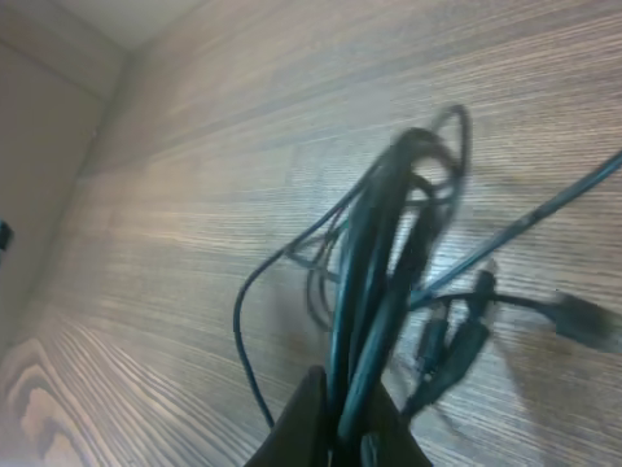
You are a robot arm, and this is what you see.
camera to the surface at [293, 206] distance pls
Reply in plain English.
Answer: The surface at [293, 206] appears at a camera distance of 13.3in.
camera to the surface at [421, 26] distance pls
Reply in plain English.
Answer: The surface at [421, 26] appears at a camera distance of 12.1in.
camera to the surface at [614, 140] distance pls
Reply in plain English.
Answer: The surface at [614, 140] appears at a camera distance of 7.4in.
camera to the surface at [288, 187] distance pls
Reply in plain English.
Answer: The surface at [288, 187] appears at a camera distance of 13.9in.
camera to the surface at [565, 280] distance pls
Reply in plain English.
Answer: The surface at [565, 280] appears at a camera distance of 7.2in.
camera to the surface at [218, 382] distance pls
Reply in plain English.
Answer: The surface at [218, 382] appears at a camera distance of 13.1in.
